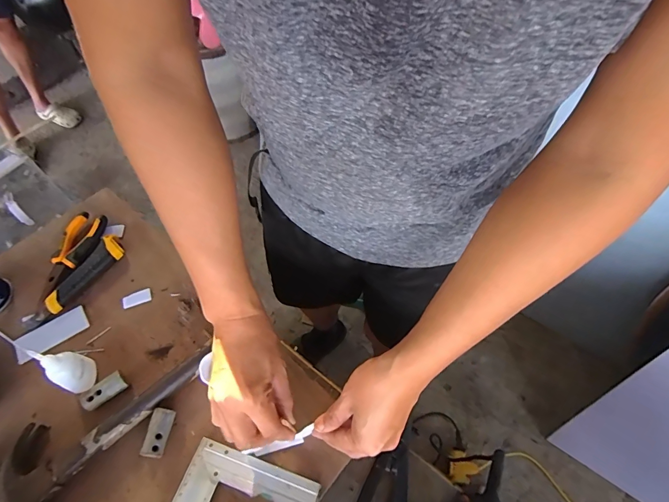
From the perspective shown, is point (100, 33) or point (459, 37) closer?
point (459, 37)

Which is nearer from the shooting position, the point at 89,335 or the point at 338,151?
the point at 338,151

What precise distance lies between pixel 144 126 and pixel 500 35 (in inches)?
10.47

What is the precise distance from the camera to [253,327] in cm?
37.2

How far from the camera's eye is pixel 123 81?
28.1 centimetres

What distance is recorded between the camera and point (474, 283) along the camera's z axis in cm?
31.9

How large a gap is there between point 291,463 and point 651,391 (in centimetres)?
89.0

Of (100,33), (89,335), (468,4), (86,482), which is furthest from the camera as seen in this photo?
(89,335)

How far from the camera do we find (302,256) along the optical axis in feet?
1.879

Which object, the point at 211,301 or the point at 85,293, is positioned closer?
the point at 211,301

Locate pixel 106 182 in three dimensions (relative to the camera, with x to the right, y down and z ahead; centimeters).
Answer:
(-103.9, -31.1, 169.4)

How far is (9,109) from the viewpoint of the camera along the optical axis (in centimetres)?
178.2

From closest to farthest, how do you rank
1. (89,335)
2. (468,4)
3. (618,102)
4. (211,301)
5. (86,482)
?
(468,4) < (618,102) < (211,301) < (86,482) < (89,335)

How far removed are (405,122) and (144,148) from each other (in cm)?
21.8

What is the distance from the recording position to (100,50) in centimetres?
27.1

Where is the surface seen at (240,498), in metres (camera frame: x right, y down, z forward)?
(-0.105, 0.278, 0.417)

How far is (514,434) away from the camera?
3.703 ft

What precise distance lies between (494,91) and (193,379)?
0.462 meters

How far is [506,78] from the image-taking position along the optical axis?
20.4 centimetres

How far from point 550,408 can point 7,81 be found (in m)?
2.618

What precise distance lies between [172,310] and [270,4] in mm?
442

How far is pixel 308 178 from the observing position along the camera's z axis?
1.179 feet

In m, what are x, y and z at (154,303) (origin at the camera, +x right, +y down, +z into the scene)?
(-0.263, 0.076, 0.542)
